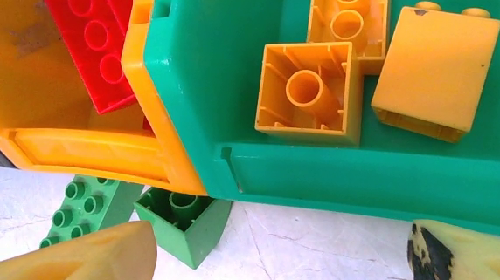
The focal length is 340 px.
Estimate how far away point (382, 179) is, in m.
0.106
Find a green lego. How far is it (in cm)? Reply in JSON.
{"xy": [187, 221], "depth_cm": 15.4}
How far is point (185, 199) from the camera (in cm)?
15.8
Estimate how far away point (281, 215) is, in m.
0.158
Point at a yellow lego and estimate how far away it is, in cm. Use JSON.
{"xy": [432, 78], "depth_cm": 11.3}
